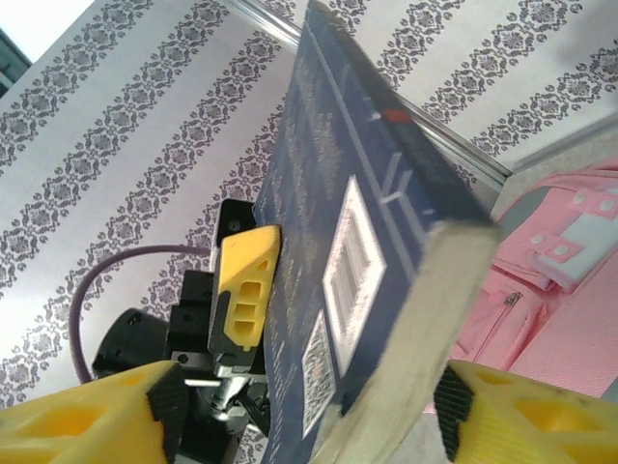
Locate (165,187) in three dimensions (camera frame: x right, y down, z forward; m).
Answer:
(-0.282, -0.096, 0.744)

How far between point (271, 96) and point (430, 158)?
0.815 meters

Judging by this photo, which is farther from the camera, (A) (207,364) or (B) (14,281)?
(B) (14,281)

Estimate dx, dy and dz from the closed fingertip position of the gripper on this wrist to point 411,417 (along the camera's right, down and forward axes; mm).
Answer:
(18, -2, -23)

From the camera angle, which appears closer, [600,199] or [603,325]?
[603,325]

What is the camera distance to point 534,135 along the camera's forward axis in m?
0.736

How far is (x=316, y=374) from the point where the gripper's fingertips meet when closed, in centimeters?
0.6

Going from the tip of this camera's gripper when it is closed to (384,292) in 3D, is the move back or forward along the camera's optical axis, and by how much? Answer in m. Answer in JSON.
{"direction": "back", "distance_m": 0.031}

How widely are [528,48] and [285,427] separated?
69.0cm

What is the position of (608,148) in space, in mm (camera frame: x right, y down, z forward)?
(455, -133, 571)

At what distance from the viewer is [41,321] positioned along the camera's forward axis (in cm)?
66.9

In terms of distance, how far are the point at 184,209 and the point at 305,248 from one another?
2.171 feet

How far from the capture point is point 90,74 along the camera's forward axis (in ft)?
2.453

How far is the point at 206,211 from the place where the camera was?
753 millimetres

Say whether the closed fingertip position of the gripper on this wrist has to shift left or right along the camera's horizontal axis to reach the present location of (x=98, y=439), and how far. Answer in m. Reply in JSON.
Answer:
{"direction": "left", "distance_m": 0.034}

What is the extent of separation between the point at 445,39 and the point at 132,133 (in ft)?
2.005

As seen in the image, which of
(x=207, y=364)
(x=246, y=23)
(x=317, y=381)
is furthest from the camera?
(x=246, y=23)

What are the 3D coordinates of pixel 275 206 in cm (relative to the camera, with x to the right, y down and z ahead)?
(-1.8, -1.6, 20.5)

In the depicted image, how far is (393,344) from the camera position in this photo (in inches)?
2.33

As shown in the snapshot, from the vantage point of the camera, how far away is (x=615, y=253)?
0.310 metres

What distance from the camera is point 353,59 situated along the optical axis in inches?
3.92

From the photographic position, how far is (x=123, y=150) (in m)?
0.739

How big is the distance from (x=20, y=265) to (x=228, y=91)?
1.688 ft

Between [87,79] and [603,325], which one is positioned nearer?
[603,325]

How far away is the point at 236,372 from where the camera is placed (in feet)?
0.697

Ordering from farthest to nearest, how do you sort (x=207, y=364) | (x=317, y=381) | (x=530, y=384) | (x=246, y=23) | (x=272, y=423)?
(x=246, y=23), (x=207, y=364), (x=272, y=423), (x=317, y=381), (x=530, y=384)

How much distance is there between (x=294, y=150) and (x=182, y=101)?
690 mm
